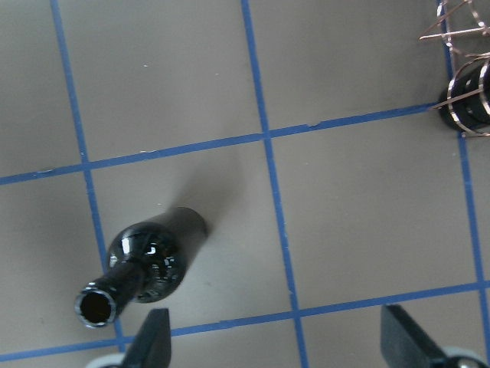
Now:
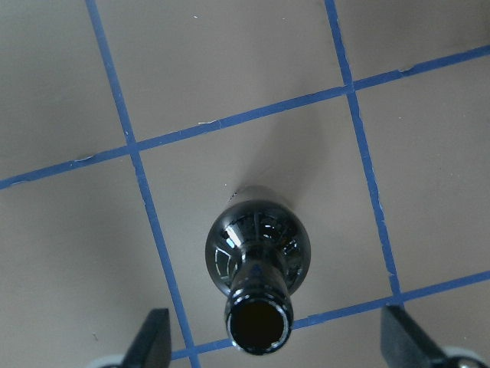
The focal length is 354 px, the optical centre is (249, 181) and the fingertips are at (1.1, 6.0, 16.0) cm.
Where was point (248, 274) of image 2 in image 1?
[107, 274]
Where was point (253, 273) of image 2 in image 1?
[109, 274]
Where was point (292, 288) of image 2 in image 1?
[170, 290]
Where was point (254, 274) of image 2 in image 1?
[109, 275]
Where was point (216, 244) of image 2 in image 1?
[112, 251]
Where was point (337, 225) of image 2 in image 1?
[248, 246]
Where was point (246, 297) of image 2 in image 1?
[93, 288]
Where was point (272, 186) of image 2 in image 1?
[197, 210]
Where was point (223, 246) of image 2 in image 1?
[116, 253]
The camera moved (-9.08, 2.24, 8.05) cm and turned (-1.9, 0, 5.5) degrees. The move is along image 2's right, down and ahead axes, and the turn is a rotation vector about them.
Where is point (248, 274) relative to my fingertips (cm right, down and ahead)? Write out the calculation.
In image 1: (107, 274)
Lens distortion: small
With the camera's turn undone = (107, 274) rotated by (1.9, 0, -5.5) degrees = (117, 275)
Parallax in x = 117 - 248 = -131 px
Pixels from centre = 117 - 249 = -132 px
Depth = (focal length * move right - pixels from centre * move ahead) / parallax = (354 * (-9.08) - (-132) * 8.05) / (-131) = (-3214.32 - (-1062.6)) / (-131) = -2151.72 / (-131) = 16.4 cm
Right of the camera = (x - centre x) * depth / focal length = (248 - 249) * 16.4 / 354 = 0.0 cm
Down from the camera = (y - centre y) * depth / focal length = (274 - 181) * 16.4 / 354 = 4.3 cm
From the fingertips = (right, down, depth) - fingertips = (0.0, 4.3, 16.4) - (1.1, 6.0, 16.0) = (-1.1, -1.7, 0.4) cm
Would the fingertips close on that exact spot? maybe
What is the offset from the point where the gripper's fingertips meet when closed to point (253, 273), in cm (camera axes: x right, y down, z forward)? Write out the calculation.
In image 1: (109, 274)
Lens distortion: small
With the camera's turn undone = (109, 274) rotated by (1.9, 0, -5.5) degrees = (119, 274)
Parallax in x = 119 - 253 = -134 px
Pixels from centre = 119 - 249 = -130 px
Depth = (focal length * move right - pixels from centre * move ahead) / parallax = (354 * (-9.08) - (-130) * 8.05) / (-134) = (-3214.32 - (-1046.5)) / (-134) = -2167.82 / (-134) = 16.2 cm
Right of the camera = (x - centre x) * depth / focal length = (253 - 249) * 16.2 / 354 = 0.2 cm
Down from the camera = (y - centre y) * depth / focal length = (273 - 181) * 16.2 / 354 = 4.2 cm
From the fingertips = (right, down, depth) - fingertips = (0.2, 4.2, 16.2) - (1.1, 6.0, 16.0) = (-0.9, -1.8, 0.2) cm
Would the fingertips close on that exact spot? no
